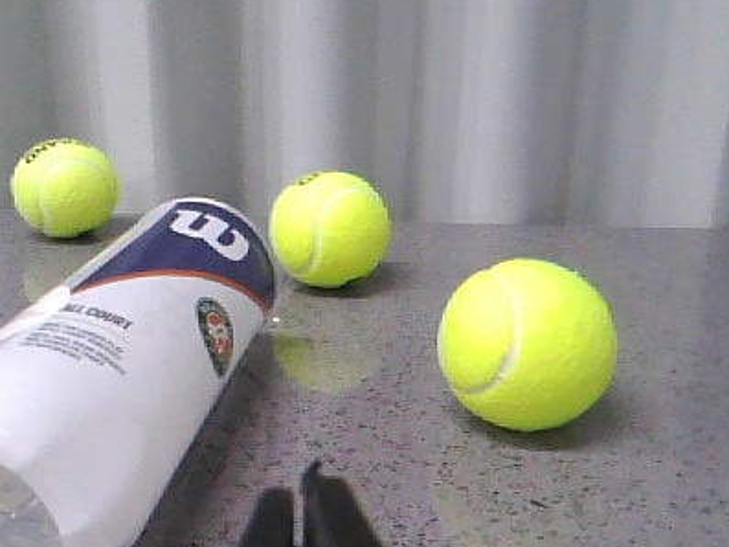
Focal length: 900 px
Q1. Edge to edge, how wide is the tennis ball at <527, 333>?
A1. About 7 centimeters

